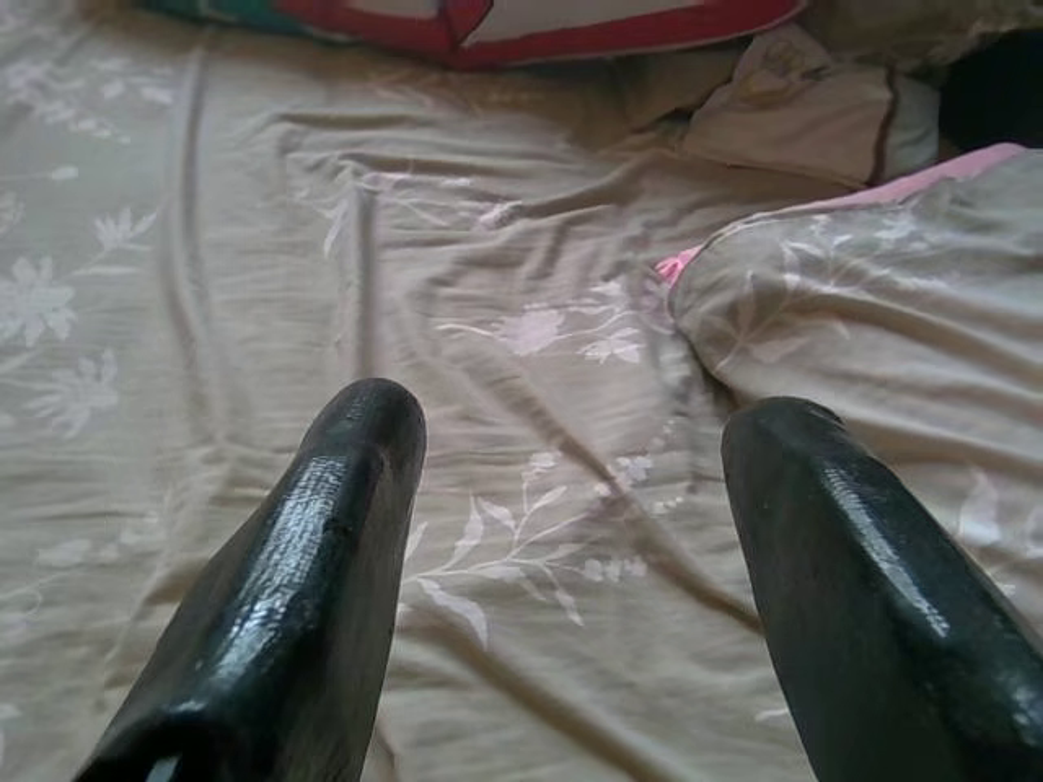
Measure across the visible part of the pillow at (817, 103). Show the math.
Real size ≈ 14.4 cm
Opposite edges: (805, 174), (827, 54)
Size in the image = sqrt((827 - 805)^2 + (174 - 54)^2) = 122 px
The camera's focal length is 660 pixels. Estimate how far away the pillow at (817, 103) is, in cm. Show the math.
Distance = focal length * real size / size in the image = 660 * 14.4 / 122 = 77.9 cm
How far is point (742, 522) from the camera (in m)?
0.101
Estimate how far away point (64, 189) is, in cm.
56.2
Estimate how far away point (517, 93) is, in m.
0.772
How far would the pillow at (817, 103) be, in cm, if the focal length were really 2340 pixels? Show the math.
Distance = focal length * real size / size in the image = 2340 * 14.4 / 122 = 276.2 cm
